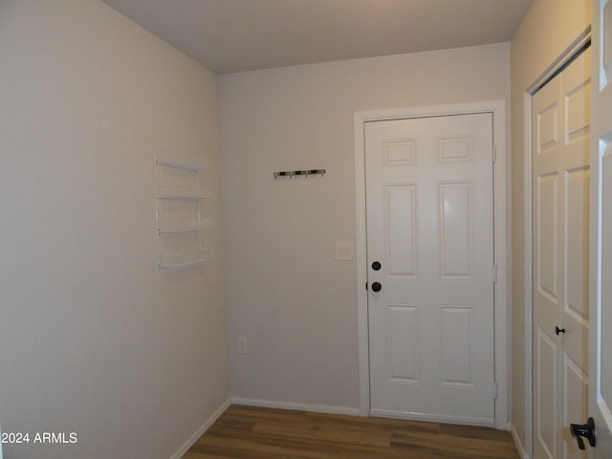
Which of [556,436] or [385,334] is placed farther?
[385,334]

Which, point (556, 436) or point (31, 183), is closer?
point (31, 183)

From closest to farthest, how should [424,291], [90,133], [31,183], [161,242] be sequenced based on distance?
[31,183] < [90,133] < [161,242] < [424,291]

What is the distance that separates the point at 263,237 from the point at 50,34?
5.86 feet

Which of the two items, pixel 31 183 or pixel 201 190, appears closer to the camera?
pixel 31 183

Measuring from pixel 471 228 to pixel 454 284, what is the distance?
405 mm

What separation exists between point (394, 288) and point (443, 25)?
1.70 m

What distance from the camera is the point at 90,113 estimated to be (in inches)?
72.0

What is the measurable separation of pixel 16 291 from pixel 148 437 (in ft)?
3.91

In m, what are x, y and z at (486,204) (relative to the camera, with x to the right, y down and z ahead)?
(1.21, -0.17, 2.61)

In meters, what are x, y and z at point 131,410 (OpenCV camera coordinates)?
(-0.92, 0.96, 2.05)

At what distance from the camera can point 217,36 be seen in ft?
7.68

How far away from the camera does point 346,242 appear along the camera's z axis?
2838 millimetres

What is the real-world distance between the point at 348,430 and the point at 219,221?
69.6 inches

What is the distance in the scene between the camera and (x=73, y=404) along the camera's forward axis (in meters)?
1.70

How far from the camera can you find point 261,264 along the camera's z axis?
3010mm

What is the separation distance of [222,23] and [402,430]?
281cm

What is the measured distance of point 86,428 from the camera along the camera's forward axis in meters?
1.77

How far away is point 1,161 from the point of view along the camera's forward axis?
4.67 feet

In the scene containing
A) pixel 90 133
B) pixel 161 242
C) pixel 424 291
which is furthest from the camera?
pixel 424 291

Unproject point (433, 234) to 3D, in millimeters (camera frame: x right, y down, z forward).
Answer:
(886, 37, 2703)

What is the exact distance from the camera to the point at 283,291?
298cm

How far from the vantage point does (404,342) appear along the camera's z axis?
2.79 metres
